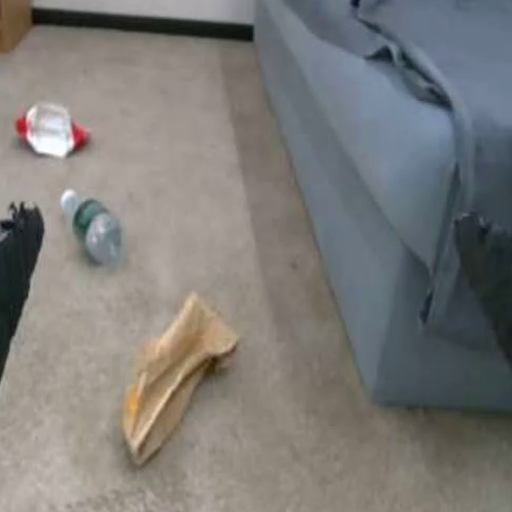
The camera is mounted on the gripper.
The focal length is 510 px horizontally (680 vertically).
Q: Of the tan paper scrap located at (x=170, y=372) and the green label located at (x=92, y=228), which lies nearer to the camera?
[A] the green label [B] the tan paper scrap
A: B
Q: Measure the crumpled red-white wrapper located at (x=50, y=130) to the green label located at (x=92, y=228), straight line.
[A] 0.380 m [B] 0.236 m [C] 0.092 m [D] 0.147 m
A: A
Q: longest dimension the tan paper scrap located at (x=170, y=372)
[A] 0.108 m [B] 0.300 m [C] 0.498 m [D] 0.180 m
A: D
